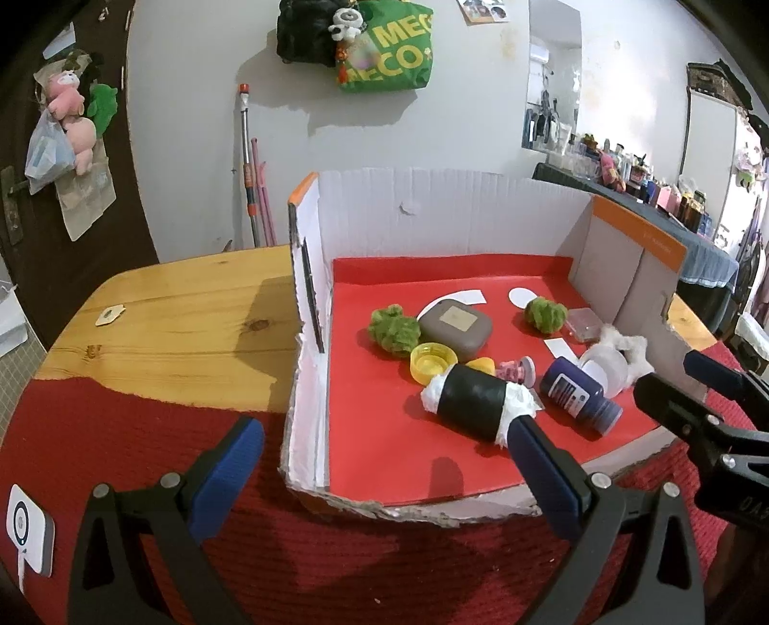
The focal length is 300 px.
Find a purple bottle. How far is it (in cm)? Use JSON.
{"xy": [567, 385], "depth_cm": 15.1}
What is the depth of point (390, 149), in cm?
99.6
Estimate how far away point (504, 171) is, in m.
1.078
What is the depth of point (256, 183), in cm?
95.8
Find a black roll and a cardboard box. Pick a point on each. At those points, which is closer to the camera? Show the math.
Black roll: pixel (471, 402), depth ≈ 14.6 cm
Cardboard box: pixel (364, 213), depth ≈ 23.0 cm
Comparison: 14.6 < 23.0
Closer: black roll
